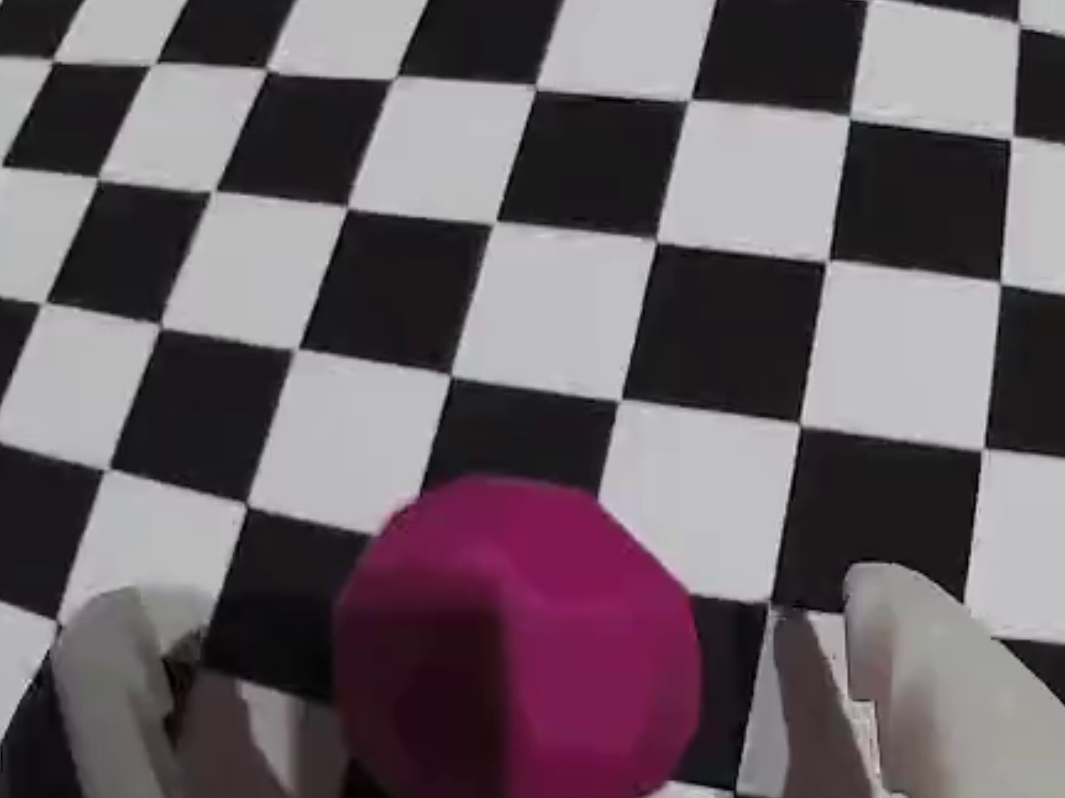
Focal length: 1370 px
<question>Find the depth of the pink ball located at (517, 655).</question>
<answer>Its depth is about 10.6 centimetres.</answer>
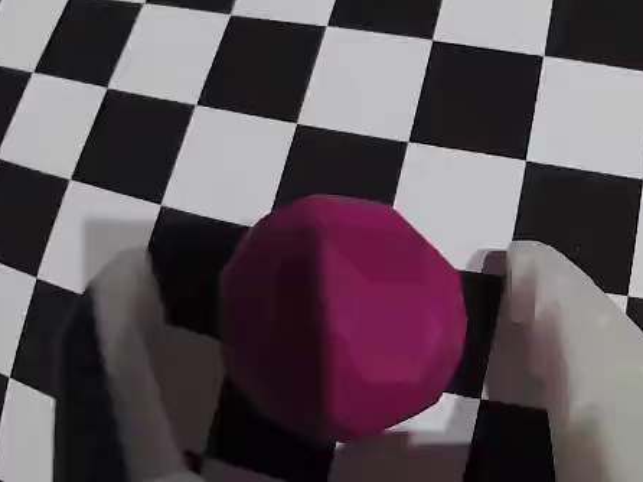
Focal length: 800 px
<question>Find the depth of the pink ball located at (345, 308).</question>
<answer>Its depth is about 9.1 centimetres.</answer>
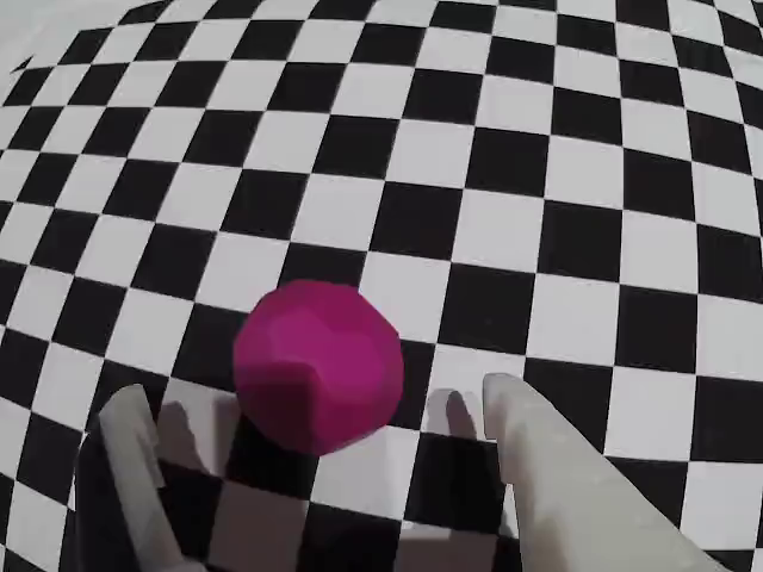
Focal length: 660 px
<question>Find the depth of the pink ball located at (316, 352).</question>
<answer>Its depth is about 11.2 centimetres.</answer>
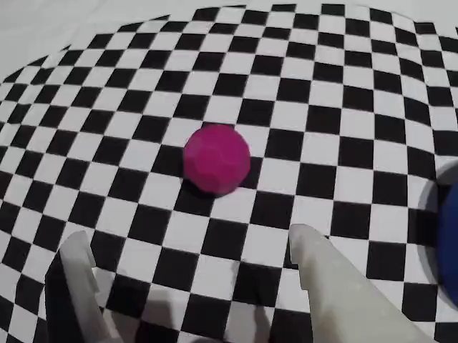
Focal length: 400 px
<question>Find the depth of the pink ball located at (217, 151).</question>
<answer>Its depth is about 18.1 centimetres.</answer>
